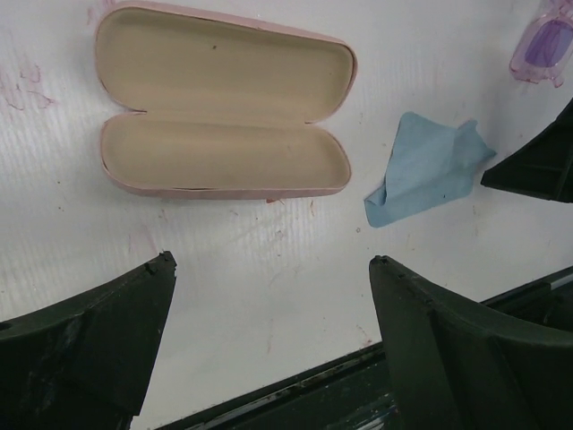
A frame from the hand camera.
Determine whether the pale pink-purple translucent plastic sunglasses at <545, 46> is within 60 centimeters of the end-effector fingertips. yes
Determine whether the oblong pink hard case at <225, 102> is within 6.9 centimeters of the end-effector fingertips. no
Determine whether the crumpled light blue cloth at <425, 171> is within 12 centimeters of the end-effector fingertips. no
